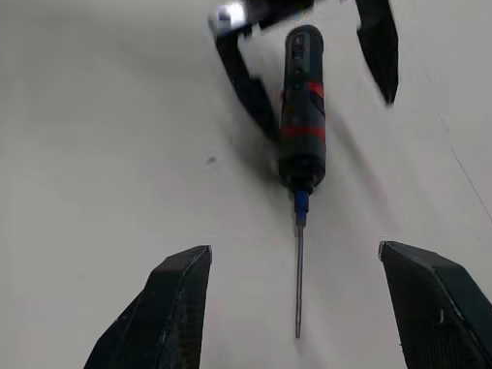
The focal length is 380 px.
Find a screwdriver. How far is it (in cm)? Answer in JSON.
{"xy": [303, 117], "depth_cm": 24.9}
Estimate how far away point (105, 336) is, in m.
0.064
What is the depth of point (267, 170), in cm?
27.0
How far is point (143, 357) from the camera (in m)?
0.060
